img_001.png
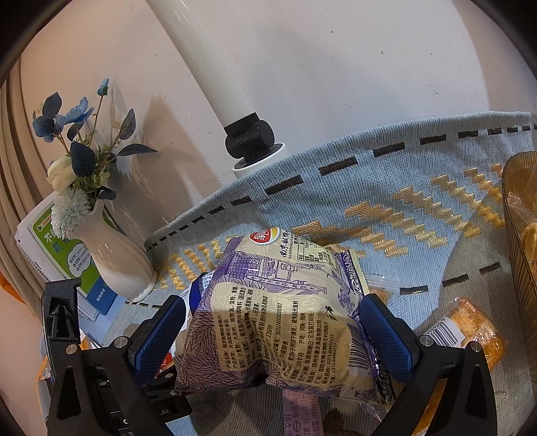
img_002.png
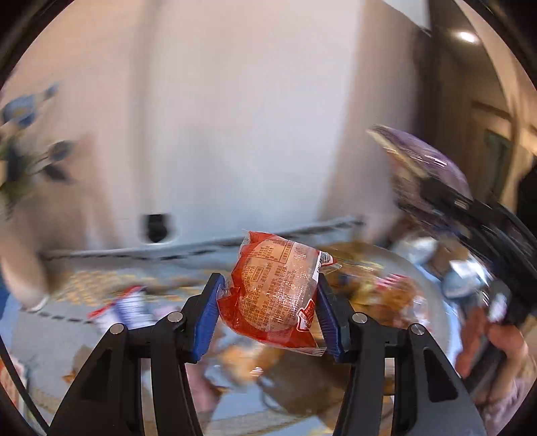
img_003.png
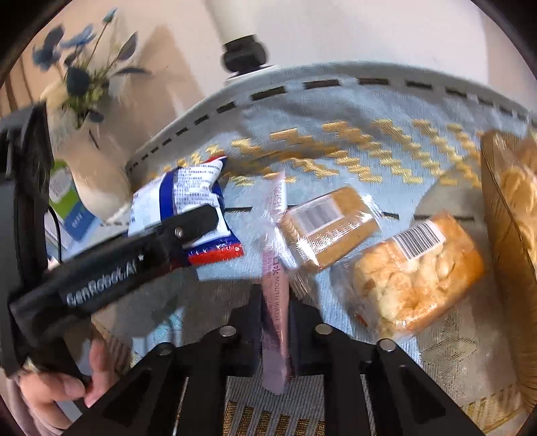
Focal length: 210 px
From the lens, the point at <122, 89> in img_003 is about 18 cm away.
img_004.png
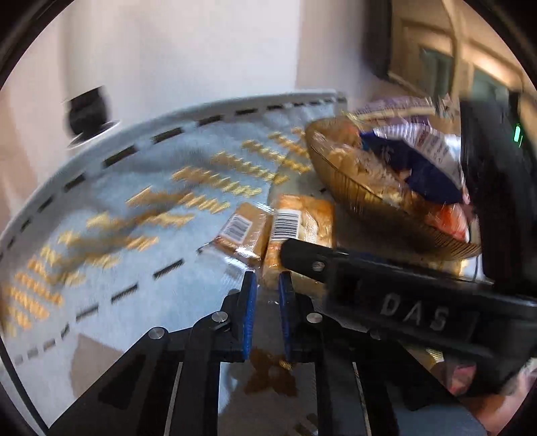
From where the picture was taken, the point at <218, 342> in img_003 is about 7 cm away.
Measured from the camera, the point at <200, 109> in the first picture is 17 cm away.
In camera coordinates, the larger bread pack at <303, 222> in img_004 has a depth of 14 cm.
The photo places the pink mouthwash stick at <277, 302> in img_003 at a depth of 10 cm.
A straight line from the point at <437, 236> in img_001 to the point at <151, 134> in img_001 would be 30 cm long.
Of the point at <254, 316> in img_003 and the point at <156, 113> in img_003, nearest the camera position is the point at <254, 316> in img_003.
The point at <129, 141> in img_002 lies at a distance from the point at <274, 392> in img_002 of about 37 cm.
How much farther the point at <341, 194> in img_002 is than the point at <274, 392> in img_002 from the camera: 19 cm.
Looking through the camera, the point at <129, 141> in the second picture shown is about 22 cm away.
